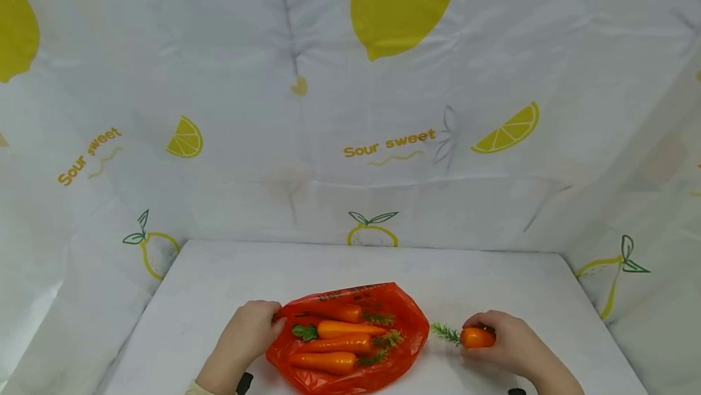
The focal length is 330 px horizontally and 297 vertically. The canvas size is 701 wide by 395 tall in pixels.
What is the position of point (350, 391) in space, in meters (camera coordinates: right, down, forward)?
(0.000, 0.381, 0.568)

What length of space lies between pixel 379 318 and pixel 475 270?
302 millimetres

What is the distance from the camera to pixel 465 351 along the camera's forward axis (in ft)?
1.921

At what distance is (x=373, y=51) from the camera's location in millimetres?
515

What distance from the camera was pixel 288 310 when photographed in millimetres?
608

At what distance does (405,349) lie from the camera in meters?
0.592

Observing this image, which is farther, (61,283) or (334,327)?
(334,327)

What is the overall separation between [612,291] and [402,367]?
18.19 inches

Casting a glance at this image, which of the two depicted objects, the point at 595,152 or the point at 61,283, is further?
the point at 595,152

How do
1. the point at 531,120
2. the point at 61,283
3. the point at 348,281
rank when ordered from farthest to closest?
the point at 348,281, the point at 531,120, the point at 61,283

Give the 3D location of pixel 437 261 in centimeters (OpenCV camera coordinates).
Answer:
(21.9, 18.1, 86.0)

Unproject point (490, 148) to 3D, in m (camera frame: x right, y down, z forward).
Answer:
(0.267, -0.103, 0.675)

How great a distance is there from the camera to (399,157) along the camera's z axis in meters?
0.659

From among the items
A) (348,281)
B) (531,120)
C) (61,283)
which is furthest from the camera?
(348,281)

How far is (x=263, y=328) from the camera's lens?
521 millimetres

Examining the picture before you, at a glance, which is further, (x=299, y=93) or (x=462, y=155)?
(x=462, y=155)

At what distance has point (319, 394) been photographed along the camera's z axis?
1.844 feet

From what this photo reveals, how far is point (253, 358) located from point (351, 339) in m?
0.210

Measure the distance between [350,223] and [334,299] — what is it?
0.770 feet

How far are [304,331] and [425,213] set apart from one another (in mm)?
397

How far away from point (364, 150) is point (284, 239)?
386 millimetres

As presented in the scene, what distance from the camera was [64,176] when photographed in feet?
1.876

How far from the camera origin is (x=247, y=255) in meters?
0.851
